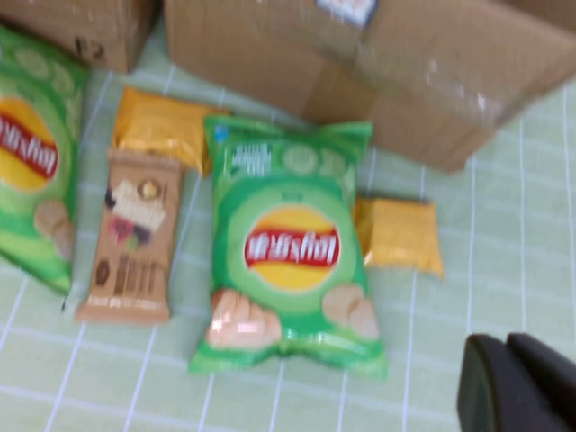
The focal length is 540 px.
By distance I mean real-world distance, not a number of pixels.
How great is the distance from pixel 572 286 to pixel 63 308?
1.354 feet

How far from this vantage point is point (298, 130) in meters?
0.484

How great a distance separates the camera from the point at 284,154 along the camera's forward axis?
40.6 cm

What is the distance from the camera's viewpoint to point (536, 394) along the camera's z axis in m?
0.089

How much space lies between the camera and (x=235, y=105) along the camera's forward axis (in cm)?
48.2

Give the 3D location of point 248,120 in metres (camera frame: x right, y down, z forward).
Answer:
(-0.030, -0.088, 0.443)

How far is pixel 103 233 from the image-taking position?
0.395 metres

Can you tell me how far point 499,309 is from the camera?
0.452m

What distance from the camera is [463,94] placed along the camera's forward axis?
37.9 cm

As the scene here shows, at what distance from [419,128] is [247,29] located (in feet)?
0.512

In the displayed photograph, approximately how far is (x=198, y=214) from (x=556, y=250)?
315 millimetres

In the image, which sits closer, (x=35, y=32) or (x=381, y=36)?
(x=381, y=36)

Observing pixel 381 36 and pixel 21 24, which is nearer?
pixel 381 36

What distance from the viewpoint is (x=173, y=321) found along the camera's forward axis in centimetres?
39.6

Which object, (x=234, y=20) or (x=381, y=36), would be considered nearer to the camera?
(x=381, y=36)

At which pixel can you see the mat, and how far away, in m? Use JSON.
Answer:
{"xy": [504, 305], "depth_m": 0.454}

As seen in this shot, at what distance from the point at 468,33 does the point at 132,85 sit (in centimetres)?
27.8

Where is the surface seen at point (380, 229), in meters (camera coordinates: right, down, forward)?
(0.074, 0.001, 0.431)
